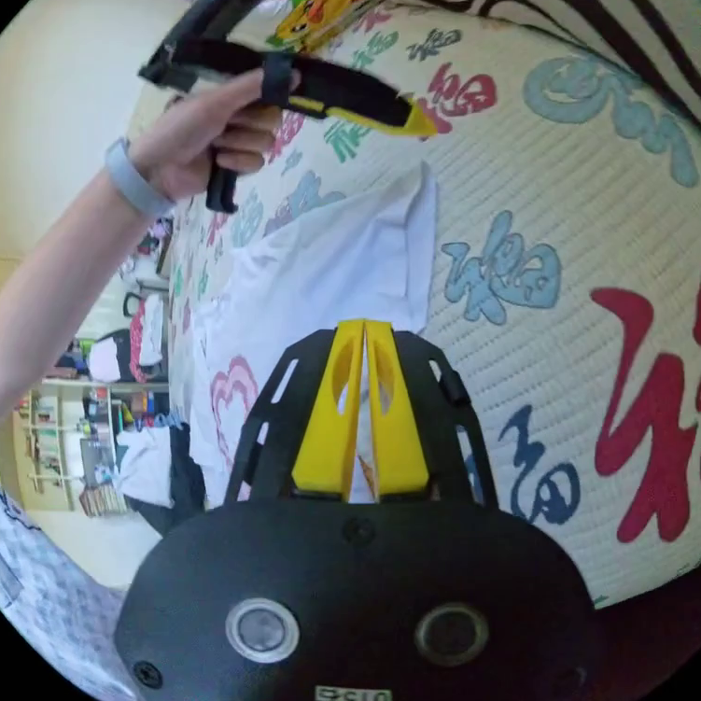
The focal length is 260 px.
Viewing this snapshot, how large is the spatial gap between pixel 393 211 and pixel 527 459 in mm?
213

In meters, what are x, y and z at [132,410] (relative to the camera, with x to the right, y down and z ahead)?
(-1.897, 0.553, 1.824)

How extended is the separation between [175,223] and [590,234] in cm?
166.2

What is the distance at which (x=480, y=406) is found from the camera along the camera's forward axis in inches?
6.03

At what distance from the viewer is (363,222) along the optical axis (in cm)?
22.8

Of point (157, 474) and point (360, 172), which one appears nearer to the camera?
point (360, 172)

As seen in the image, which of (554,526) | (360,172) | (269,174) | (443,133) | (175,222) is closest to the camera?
(554,526)

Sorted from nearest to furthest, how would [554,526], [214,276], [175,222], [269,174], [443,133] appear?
[554,526] → [443,133] → [269,174] → [214,276] → [175,222]

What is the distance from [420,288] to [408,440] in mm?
141

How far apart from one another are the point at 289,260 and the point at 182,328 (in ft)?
2.22

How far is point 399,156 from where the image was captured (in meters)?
0.20

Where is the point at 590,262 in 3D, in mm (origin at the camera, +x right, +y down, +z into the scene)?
(138, -48, 108)

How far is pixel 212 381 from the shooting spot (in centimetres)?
47.6

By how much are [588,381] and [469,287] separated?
96mm

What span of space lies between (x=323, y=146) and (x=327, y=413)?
1.171 feet

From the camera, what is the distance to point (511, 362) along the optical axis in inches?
5.56

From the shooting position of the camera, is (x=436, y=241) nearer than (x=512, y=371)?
No

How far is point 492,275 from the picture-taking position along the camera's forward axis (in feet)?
0.49

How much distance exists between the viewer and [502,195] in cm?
14.4

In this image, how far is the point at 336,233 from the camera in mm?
251

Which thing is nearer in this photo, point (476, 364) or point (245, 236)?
point (476, 364)

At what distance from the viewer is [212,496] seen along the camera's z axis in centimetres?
51.9

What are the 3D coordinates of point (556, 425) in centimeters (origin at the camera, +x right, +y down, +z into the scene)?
(11.7, 4.5, 12.0)
